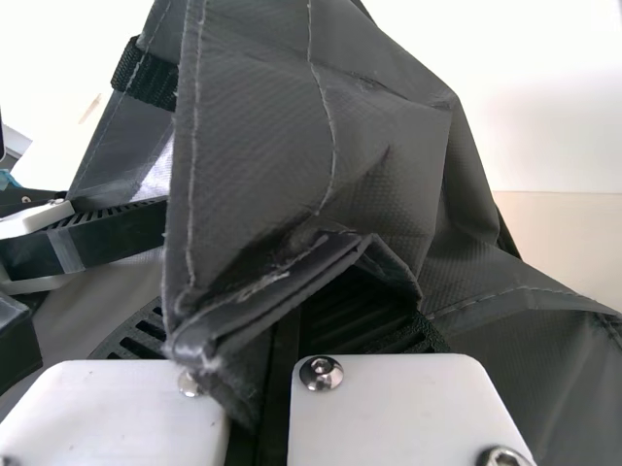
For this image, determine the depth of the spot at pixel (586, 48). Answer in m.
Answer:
0.245 m
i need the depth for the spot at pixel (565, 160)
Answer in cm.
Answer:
34.4 cm
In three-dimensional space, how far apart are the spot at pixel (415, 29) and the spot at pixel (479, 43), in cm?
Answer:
4.9 cm
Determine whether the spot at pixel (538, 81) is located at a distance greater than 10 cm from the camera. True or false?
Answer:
true
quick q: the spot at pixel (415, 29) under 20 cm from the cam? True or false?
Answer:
false
